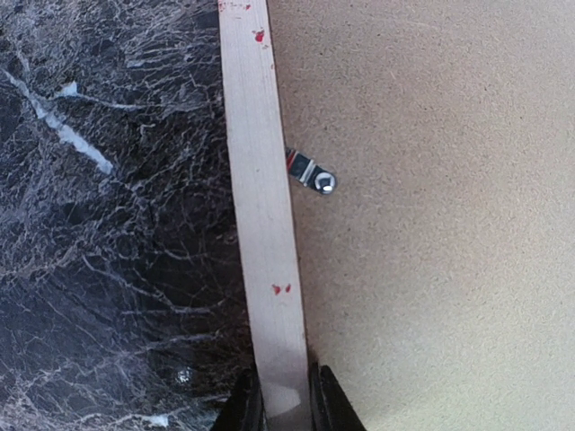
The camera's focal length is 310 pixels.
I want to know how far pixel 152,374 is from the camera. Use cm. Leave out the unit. 10.1
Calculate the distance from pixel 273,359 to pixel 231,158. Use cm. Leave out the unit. 6.2
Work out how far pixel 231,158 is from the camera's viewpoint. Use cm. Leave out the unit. 9.0
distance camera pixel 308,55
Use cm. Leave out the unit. 9.8
